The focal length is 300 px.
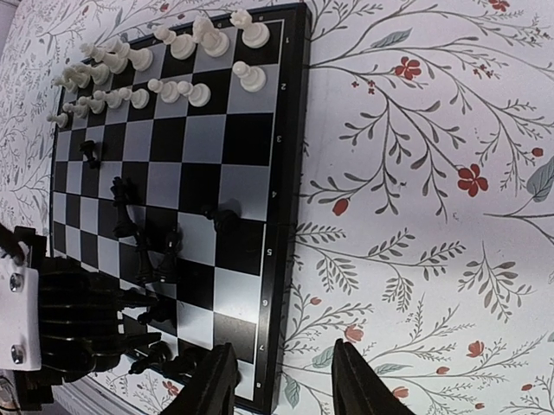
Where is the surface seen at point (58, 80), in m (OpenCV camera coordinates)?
(-0.218, -0.124, 0.218)

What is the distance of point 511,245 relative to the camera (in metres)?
0.134

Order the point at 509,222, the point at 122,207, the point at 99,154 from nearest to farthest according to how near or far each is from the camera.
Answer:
1. the point at 509,222
2. the point at 122,207
3. the point at 99,154

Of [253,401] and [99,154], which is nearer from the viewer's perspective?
[253,401]

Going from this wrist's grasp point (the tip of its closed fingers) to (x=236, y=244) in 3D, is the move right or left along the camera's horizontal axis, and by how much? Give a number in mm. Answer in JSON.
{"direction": "left", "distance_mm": 26}

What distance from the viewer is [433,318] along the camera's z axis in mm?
151

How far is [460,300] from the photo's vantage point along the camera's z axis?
0.476 ft

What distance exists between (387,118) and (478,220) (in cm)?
7.9

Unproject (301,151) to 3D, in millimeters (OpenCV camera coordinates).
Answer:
(14, -32, 174)

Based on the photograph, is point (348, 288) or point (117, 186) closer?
point (348, 288)

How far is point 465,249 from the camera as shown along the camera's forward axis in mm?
144

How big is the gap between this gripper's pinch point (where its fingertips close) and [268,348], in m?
0.086

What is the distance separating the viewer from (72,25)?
0.283 metres

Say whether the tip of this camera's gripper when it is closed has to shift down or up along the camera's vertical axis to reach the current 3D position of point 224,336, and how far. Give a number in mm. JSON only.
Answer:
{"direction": "down", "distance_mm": 35}

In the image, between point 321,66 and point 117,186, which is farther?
point 117,186

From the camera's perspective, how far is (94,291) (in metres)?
0.080

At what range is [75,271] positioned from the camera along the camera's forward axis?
8.1 centimetres

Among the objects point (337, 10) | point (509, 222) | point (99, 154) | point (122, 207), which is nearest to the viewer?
point (509, 222)

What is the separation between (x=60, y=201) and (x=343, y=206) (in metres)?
0.277

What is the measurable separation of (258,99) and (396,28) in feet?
0.329

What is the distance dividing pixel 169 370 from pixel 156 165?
143 mm

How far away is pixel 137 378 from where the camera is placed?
24.2 cm

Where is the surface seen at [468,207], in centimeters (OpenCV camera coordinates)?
(10.7, 0.1, 14.3)

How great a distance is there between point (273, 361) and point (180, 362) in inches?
2.63

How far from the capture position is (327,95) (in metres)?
0.170

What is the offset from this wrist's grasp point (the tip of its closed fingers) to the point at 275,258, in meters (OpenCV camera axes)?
(-0.003, -0.022, 0.074)

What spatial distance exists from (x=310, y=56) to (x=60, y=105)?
27.5cm
